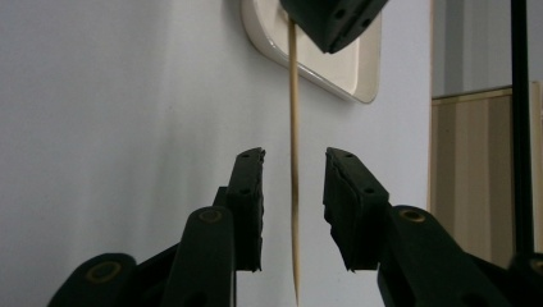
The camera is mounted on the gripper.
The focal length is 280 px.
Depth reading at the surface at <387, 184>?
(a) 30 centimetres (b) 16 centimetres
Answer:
a
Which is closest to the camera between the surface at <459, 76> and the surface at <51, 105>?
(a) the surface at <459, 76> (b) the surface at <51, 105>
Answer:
b
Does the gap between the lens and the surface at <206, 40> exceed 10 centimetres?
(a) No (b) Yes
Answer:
b
